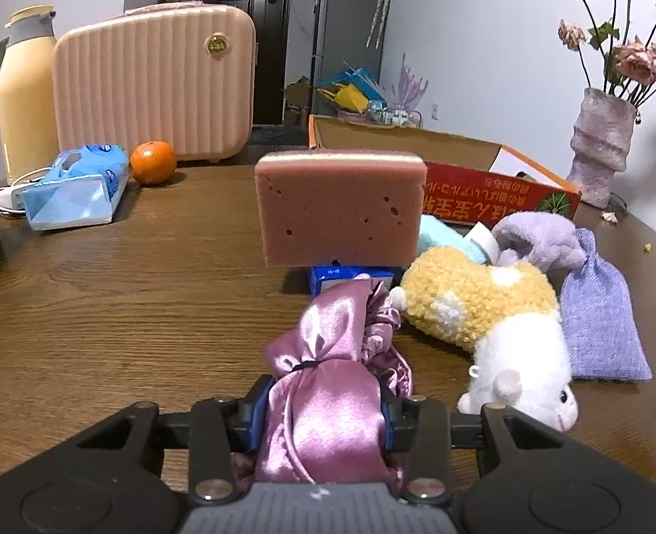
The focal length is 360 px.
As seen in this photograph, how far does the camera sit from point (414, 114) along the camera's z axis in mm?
2014

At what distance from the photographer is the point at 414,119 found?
2.021 m

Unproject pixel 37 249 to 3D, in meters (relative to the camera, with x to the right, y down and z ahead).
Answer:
(-0.291, -0.024, 0.280)

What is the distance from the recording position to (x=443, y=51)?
5.464ft

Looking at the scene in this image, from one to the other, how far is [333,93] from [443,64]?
1.139 metres

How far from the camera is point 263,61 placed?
4075mm

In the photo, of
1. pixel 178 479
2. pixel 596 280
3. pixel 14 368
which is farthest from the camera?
pixel 596 280

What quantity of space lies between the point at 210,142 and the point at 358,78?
230.0cm

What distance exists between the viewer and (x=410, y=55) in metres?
2.113

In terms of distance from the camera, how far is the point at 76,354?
0.597 feet

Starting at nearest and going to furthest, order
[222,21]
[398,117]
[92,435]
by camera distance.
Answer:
[92,435] → [222,21] → [398,117]

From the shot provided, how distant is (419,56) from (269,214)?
2.280 m

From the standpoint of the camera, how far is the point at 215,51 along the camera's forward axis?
0.407 m

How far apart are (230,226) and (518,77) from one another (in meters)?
1.308

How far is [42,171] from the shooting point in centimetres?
42.8

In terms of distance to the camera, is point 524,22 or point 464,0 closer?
point 524,22

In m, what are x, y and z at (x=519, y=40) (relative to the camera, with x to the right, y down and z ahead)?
(0.724, -0.876, 1.048)

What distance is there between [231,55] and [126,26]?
0.160 m

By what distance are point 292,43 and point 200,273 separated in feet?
15.464

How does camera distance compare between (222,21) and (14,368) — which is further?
(222,21)

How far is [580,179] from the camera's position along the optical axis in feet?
1.993

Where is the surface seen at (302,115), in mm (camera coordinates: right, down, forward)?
(-291, -1756, 3974)

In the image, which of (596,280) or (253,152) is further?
(253,152)
